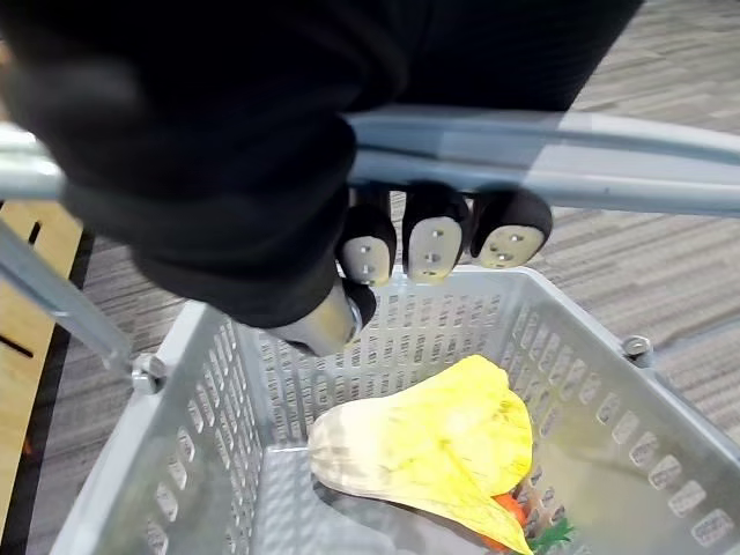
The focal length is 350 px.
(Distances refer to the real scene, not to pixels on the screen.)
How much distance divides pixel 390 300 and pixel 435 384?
8.4 centimetres

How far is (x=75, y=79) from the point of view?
0.040 meters

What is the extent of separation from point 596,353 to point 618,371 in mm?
16

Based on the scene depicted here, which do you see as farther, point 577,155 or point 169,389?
point 169,389

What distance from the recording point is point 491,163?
73 mm

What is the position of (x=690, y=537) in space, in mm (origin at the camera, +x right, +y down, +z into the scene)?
(164, 122, 167)

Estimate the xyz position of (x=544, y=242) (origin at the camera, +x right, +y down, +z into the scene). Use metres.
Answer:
(0.043, -0.012, 0.082)

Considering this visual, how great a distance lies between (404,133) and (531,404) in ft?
0.969

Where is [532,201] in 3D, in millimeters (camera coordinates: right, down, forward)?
(39, -20, 78)

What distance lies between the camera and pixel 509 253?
8.7 cm

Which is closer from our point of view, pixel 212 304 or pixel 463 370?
pixel 212 304

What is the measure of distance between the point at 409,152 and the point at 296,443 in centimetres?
35.8

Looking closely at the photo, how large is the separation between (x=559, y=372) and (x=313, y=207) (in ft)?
0.909

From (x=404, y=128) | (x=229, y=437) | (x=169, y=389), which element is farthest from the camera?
(x=229, y=437)

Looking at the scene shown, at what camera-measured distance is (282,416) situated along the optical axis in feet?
1.156

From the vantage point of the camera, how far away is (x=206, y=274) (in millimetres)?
63

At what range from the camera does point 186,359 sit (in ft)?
0.632

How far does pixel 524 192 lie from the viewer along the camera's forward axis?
78 millimetres

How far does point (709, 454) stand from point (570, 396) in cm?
9.7

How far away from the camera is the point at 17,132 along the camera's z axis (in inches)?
2.91

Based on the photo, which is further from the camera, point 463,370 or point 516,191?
point 463,370

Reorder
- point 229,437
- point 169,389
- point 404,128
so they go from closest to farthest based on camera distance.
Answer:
point 404,128, point 169,389, point 229,437

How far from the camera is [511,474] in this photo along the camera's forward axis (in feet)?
0.912
